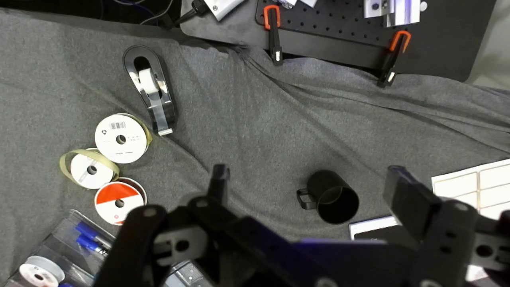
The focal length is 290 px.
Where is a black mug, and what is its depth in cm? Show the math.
Pixel: (333, 197)
Endpoints: (308, 179), (348, 219)
Size in pixels = sqrt((348 - 308)^2 + (219 - 179)^2) = 57 px
Physical size ≈ 11.6 cm
Distance = focal length * physical size / size in pixels = 290 * 11.6 / 57 = 59.0 cm
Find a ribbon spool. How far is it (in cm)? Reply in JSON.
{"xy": [122, 134], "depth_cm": 58.4}
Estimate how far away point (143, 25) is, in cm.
55.3
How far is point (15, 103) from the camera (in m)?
0.58
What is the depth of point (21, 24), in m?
0.54
